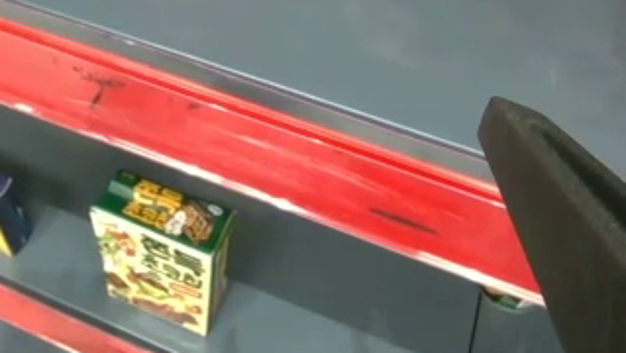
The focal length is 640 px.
Which is closer to the camera if you compare pixel (507, 151) and pixel (407, 342)? Tell me briefly.
Answer:
Pixel (507, 151), it seems.
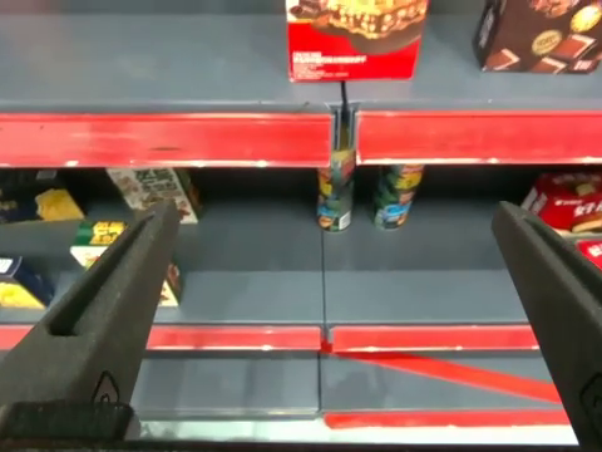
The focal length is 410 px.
Which is closer to the camera if you compare pixel (369, 422) and pixel (77, 332)? Tell me briefly.
Answer:
Pixel (77, 332), it seems.
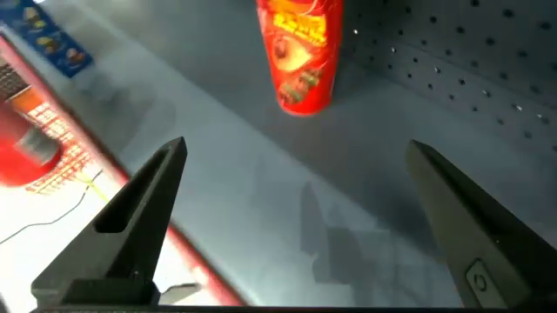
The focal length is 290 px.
Which is closer to the camera if you compare pixel (252, 158) and pixel (288, 258)? Tell me briefly.
Answer:
Pixel (288, 258), it seems.
